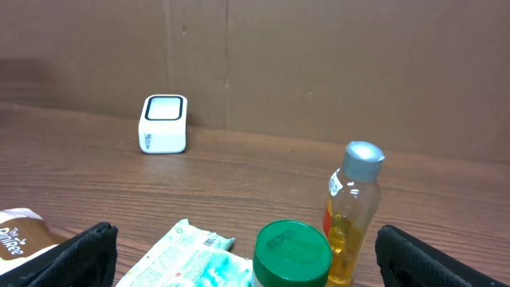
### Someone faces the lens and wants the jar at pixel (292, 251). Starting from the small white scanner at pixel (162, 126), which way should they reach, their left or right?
left

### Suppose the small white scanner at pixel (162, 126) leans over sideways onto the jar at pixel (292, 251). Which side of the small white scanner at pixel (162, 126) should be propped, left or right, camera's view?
right

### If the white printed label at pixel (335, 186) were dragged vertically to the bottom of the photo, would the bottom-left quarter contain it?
no

